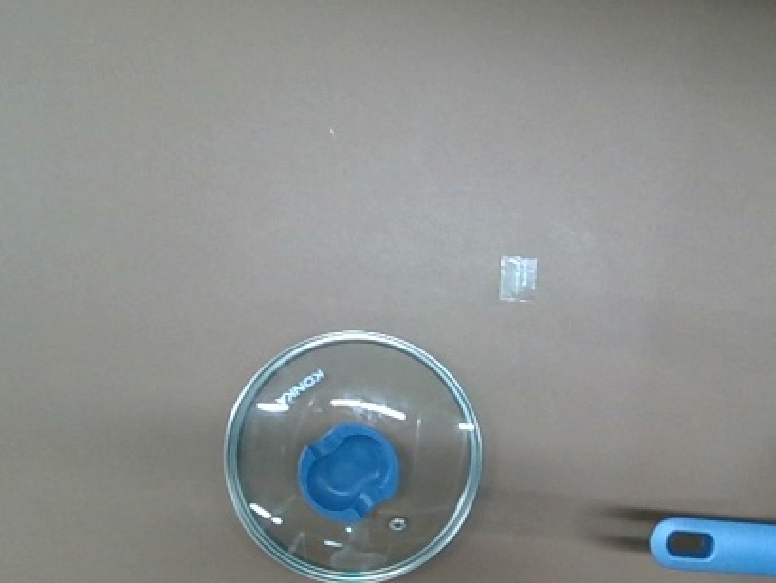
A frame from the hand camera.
(1) What does the blue knob measure across? Tell me briefly.
Solution: Maybe 6.1 cm.
(2) For this image, determine the depth of the blue knob. Tell me briefly.
Solution: Approximately 45.0 cm.
